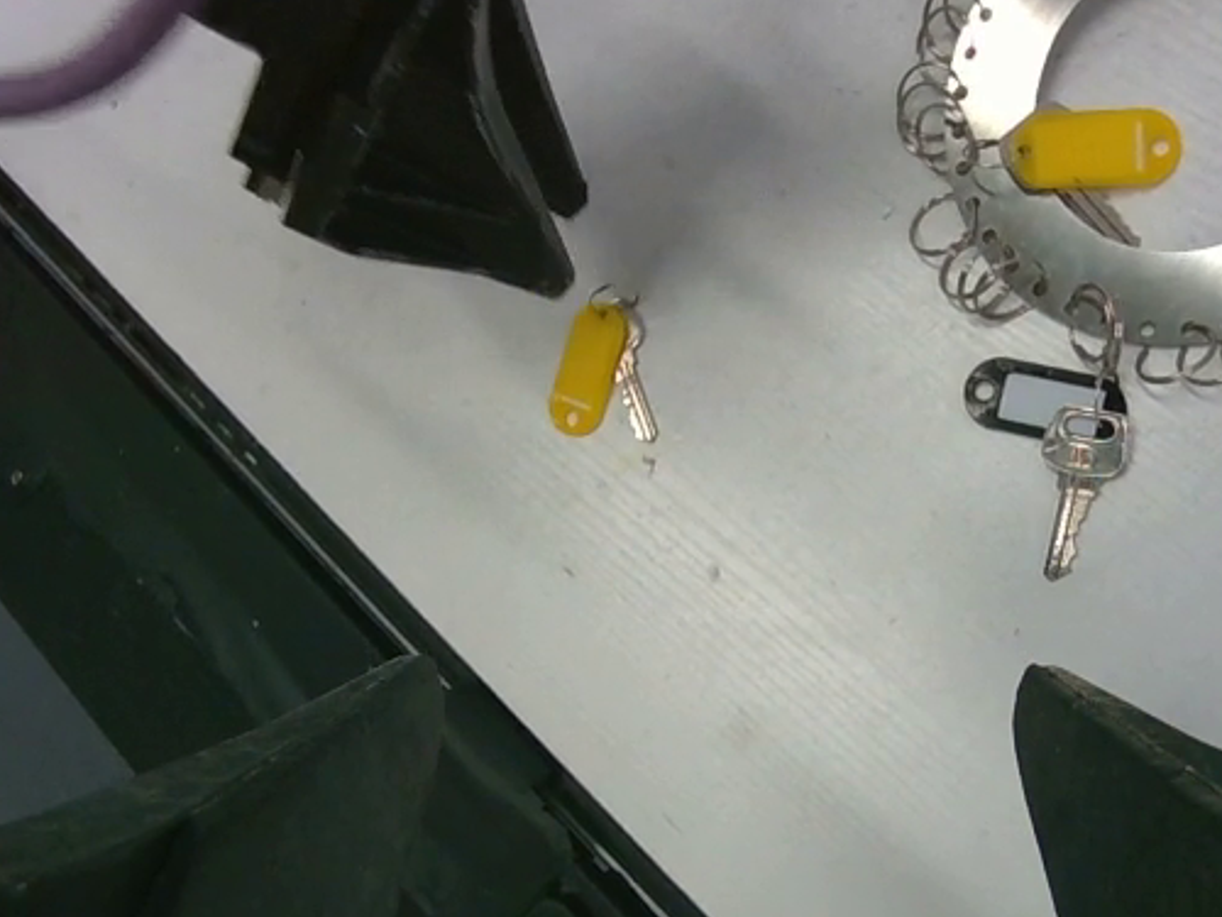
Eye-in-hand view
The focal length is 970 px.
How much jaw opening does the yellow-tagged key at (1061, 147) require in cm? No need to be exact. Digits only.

2

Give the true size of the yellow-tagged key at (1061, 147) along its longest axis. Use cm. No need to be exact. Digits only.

5

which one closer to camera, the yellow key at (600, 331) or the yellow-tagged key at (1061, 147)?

yellow-tagged key

